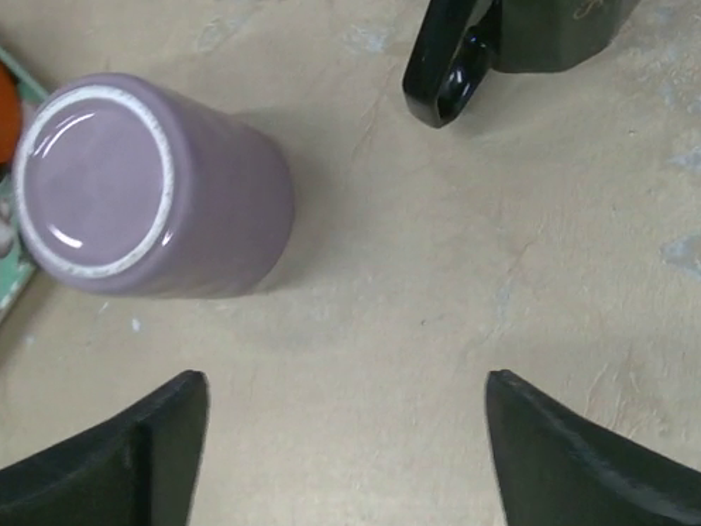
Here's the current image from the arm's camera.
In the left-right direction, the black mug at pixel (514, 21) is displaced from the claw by 0.06 m to the right.
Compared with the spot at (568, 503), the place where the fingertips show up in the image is higher.
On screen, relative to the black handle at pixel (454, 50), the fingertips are lower.
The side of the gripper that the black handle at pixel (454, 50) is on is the right.
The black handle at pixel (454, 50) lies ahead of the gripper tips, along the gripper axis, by 0.12 m.
